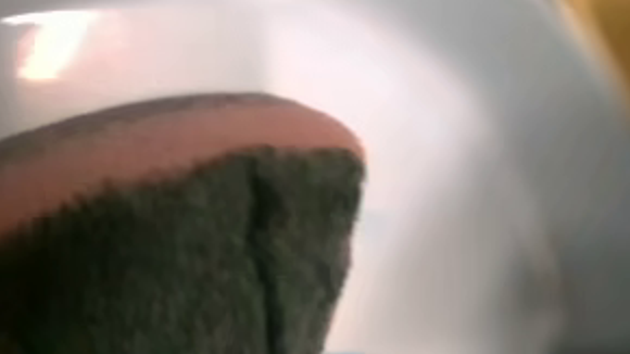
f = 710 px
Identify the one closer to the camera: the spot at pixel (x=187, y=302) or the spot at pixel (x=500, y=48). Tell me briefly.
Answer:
the spot at pixel (x=187, y=302)
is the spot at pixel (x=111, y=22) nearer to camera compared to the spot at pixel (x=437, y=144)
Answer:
Yes.
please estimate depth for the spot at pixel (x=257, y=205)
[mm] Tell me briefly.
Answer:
98 millimeters from the camera.
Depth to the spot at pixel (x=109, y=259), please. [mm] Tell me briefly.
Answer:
It's about 91 millimeters away.
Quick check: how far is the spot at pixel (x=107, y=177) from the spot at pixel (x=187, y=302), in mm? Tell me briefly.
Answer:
Estimated: 20 millimeters.
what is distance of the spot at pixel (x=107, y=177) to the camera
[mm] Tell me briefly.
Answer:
The spot at pixel (x=107, y=177) sits about 91 millimeters away.
